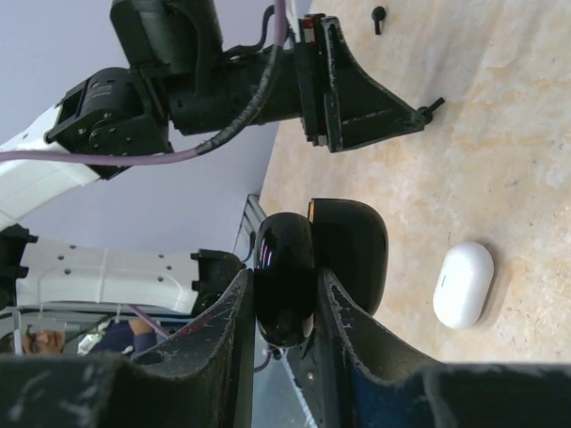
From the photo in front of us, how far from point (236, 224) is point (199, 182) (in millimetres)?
124

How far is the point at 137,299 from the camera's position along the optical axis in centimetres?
50.1

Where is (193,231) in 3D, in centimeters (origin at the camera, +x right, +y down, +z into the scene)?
(-19.3, 3.8, 86.1)

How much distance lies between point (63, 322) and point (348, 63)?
31.40 inches

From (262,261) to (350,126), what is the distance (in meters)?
0.223

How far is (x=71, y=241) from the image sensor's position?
79.1cm

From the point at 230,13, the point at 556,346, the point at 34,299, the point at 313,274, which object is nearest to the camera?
the point at 313,274

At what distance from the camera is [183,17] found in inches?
10.80

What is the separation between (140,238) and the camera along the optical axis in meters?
0.831

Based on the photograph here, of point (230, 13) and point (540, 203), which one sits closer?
point (540, 203)

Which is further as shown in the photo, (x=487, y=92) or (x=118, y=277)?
(x=118, y=277)

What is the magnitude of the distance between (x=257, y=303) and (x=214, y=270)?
0.414 m

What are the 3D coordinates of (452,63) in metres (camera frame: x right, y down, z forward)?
(0.150, -0.136, 0.361)

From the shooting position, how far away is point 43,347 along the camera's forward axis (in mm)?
819

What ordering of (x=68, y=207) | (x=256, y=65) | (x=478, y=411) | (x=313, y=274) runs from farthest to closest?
(x=68, y=207), (x=256, y=65), (x=313, y=274), (x=478, y=411)

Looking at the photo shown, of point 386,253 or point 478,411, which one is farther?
point 386,253

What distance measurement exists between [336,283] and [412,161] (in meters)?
0.300

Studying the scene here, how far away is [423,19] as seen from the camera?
1.330ft

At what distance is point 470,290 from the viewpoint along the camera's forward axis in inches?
11.26

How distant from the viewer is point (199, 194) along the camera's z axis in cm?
82.9

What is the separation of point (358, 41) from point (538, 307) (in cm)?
39.4

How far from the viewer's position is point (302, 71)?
30.8cm

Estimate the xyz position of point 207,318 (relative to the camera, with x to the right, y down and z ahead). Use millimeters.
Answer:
(-18, 25, 97)
